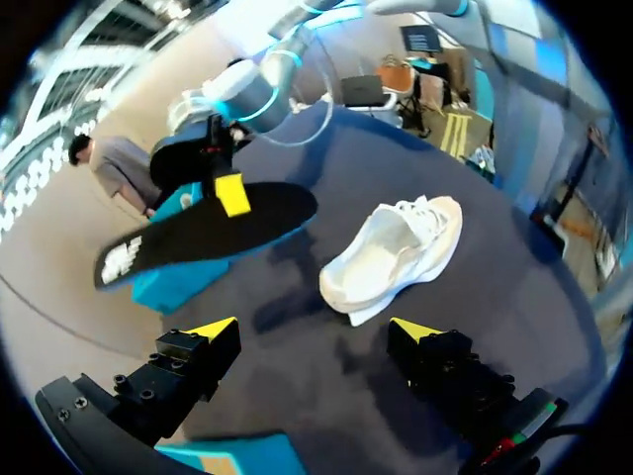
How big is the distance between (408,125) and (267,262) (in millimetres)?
2028

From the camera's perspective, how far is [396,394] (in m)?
0.24

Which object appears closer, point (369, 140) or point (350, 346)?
point (350, 346)

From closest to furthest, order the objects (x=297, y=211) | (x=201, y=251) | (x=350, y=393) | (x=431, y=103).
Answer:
(x=201, y=251), (x=297, y=211), (x=350, y=393), (x=431, y=103)

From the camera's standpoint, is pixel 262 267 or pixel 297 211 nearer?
pixel 297 211

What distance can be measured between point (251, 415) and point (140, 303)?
1.418 feet

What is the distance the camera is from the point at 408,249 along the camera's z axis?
24.6cm

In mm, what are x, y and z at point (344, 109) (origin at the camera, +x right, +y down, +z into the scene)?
(127, -564, 753)

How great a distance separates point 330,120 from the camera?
28.91 inches

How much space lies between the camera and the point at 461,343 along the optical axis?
6.1 centimetres

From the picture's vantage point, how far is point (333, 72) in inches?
62.64

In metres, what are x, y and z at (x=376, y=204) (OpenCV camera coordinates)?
(0.135, -0.084, 0.441)

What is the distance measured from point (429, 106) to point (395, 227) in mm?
2356

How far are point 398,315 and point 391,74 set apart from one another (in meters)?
1.83

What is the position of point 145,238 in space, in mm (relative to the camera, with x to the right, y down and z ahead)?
(-148, -3, 140)

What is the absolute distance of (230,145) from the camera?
21.4 cm

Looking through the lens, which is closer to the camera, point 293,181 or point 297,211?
point 297,211

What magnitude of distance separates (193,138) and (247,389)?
432 mm

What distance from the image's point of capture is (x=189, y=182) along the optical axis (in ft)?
0.73

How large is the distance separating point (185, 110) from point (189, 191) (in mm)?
473

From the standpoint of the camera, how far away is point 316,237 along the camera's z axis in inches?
18.06

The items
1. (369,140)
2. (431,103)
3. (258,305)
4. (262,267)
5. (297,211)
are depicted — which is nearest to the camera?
(297,211)

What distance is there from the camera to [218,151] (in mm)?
200
